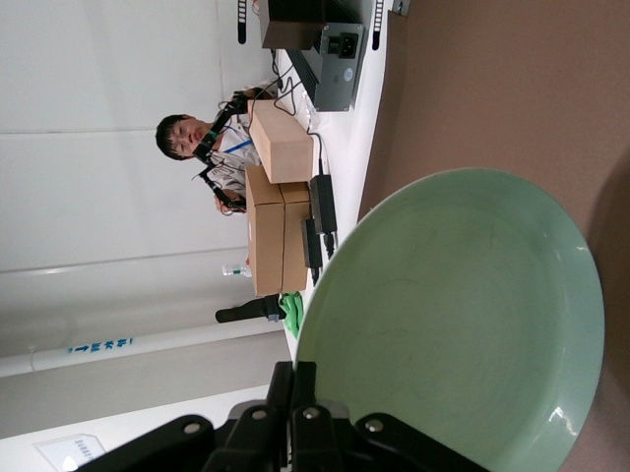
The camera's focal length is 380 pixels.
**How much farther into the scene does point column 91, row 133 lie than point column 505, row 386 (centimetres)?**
166cm

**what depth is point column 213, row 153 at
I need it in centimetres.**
171cm

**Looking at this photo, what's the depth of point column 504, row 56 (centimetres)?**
26cm

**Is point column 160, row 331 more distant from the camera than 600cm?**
no

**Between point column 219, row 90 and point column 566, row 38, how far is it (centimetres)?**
190cm

